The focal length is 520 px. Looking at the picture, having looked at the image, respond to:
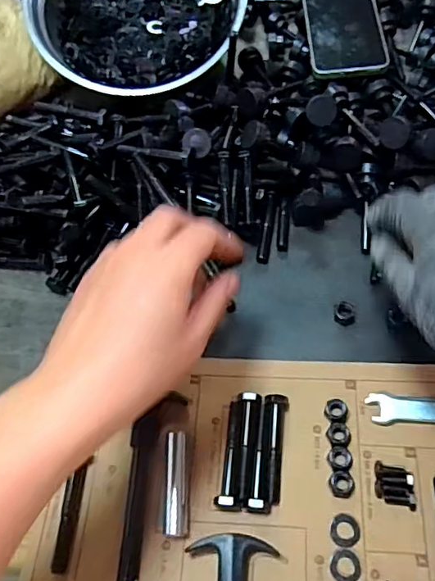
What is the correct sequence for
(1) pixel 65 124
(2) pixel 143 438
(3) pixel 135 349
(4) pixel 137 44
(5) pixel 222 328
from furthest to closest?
(4) pixel 137 44 > (1) pixel 65 124 > (5) pixel 222 328 > (2) pixel 143 438 > (3) pixel 135 349

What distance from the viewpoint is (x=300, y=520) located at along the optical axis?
346 millimetres

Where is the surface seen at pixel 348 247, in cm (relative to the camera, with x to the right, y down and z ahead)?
(11.3, -3.8, 44.5)

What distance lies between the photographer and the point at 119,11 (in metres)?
0.55

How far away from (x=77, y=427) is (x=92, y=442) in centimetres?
1.3

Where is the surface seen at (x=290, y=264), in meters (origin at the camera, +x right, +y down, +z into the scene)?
(0.063, -0.023, 0.444)

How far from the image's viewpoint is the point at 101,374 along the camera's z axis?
0.26 meters

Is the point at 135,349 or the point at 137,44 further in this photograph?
the point at 137,44

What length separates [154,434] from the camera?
0.38 m

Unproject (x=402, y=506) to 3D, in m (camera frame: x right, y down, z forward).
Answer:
(0.122, 0.142, 0.342)

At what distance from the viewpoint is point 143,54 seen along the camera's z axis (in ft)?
1.73

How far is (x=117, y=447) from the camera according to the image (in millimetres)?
384

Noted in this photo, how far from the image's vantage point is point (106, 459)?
37.9 cm

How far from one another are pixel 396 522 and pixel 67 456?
0.22m

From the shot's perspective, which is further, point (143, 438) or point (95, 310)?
point (143, 438)

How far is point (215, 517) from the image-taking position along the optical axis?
1.151 feet

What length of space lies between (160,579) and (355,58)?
0.48 metres

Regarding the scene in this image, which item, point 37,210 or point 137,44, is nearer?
point 37,210

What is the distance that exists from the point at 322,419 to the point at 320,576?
3.85 inches

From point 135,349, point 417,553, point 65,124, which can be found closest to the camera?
point 135,349

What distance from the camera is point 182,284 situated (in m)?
0.28

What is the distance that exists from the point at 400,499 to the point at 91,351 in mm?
228
